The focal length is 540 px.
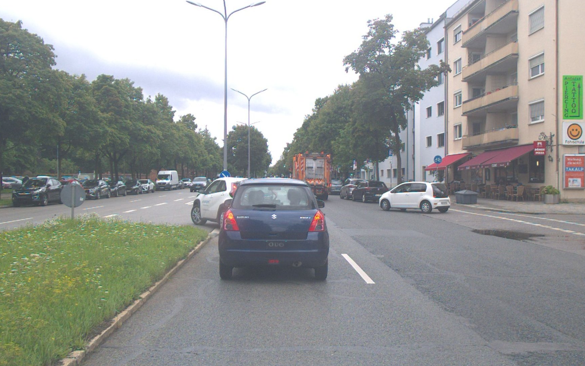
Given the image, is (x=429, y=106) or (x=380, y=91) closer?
(x=380, y=91)

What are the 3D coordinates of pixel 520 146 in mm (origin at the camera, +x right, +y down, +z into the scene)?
(14938, -2298, 35480)

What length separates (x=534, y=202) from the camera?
31723mm

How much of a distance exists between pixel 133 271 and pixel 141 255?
49.0 inches

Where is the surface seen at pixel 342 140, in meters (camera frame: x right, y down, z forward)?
(5.15, -4.22, 56.17)

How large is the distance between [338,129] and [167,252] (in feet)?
174

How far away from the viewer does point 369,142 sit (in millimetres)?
44272

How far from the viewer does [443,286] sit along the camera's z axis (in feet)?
25.9

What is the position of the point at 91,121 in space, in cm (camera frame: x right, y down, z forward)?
(-1609, -467, 4348)

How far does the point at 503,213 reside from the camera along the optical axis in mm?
24706

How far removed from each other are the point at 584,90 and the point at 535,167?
8790 millimetres

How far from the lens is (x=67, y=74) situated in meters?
36.5

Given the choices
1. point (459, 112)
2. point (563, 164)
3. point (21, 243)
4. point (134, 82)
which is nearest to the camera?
point (21, 243)

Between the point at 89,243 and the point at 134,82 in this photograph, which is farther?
the point at 134,82

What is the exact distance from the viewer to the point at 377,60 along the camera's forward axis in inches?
1406

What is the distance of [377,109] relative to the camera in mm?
35307

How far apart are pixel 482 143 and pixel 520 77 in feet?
32.9

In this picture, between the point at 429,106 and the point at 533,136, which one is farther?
the point at 429,106

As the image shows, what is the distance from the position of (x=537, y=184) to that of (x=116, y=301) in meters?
33.2

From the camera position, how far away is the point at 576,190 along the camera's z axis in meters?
31.2

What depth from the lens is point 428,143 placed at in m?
56.8

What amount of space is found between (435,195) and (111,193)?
1171 inches

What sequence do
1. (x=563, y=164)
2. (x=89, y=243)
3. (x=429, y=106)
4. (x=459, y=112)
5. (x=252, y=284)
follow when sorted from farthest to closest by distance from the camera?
(x=429, y=106)
(x=459, y=112)
(x=563, y=164)
(x=89, y=243)
(x=252, y=284)
